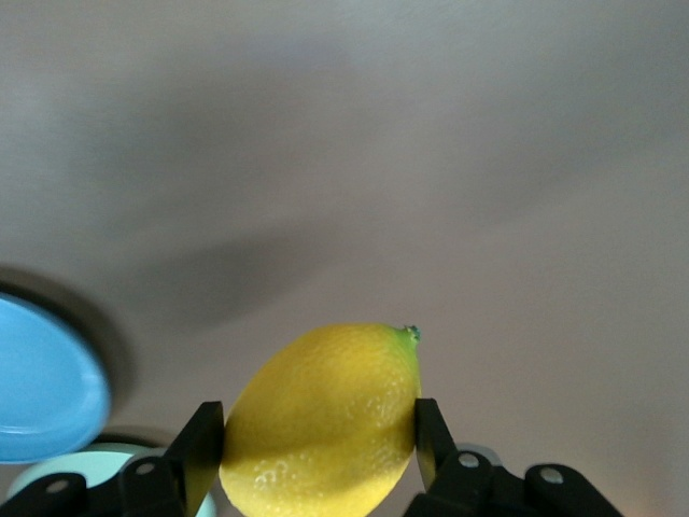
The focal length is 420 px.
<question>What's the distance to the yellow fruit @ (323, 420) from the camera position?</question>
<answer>136 mm</answer>
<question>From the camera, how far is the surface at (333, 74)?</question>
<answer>276 mm</answer>
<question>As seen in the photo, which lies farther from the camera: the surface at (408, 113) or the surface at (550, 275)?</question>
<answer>the surface at (550, 275)</answer>
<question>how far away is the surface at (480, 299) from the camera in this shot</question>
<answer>370 mm</answer>
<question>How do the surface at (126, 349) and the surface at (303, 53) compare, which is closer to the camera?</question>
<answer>the surface at (303, 53)</answer>
